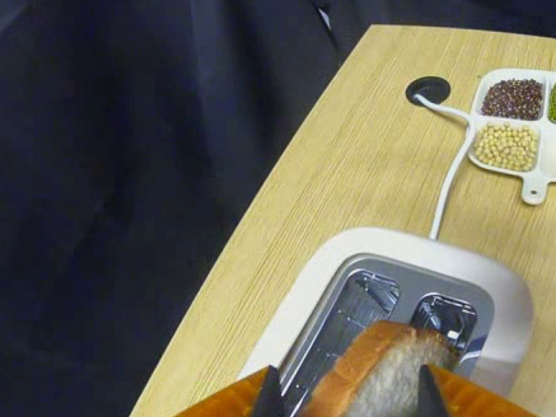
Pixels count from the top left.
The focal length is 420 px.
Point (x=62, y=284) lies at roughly 74.1 centimetres from the camera.
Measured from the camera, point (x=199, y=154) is 87.5 centimetres away.
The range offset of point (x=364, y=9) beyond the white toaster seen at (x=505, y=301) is 60.2 centimetres.
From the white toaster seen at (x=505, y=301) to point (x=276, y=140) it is 80.9 centimetres.
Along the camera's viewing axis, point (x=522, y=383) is 26.2 centimetres out.
